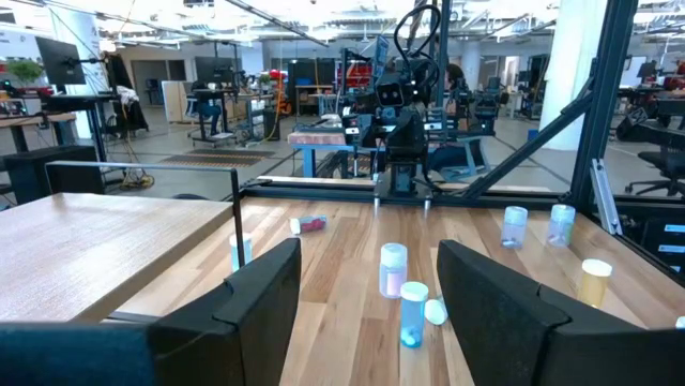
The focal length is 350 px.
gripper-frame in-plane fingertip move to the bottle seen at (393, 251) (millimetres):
right: 47; down: 150
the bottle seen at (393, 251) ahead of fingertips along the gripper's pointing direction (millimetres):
274
